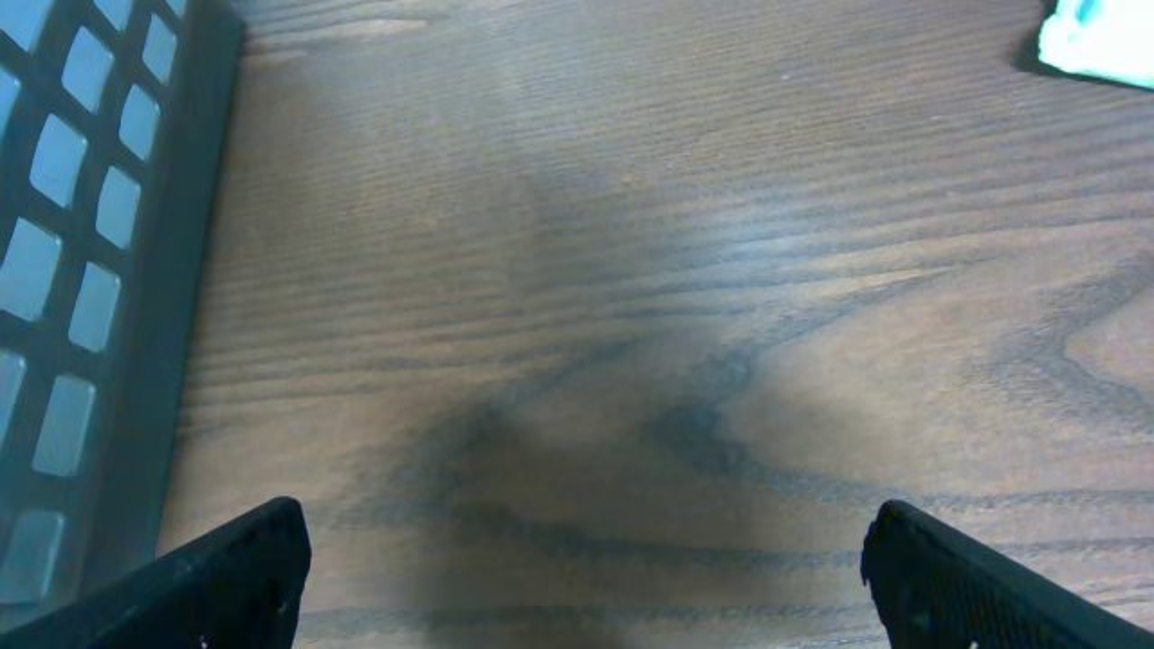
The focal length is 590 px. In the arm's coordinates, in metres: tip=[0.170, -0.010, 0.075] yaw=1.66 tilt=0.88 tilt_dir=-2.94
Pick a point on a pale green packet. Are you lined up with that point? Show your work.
Pale green packet: pixel (1095, 42)
Spot straight below the gripper: (615, 557)
Offset right in the image: about 0.186 m
Offset up in the image: about 0.180 m
Image right, in the arm's axes = (cos(yaw), sin(yaw)) = (cos(1.66), sin(1.66)) = (-0.089, 0.996)
Image up, in the arm's axes = (-sin(yaw), cos(yaw)) = (-0.996, -0.089)
Move = offset right * image right + offset up * image up = 0.186 * (-0.089, 0.996) + 0.180 * (-0.996, -0.089) = (-0.196, 0.169) m
New position = tip + move = (0.170, -0.010) + (-0.196, 0.169) = (-0.026, 0.159) m
Length of the move = sqrt((-0.196)^2 + 0.169^2) = 0.259 m
Lined up (within 0.02 m)? 0.259 >= 0.02, so no
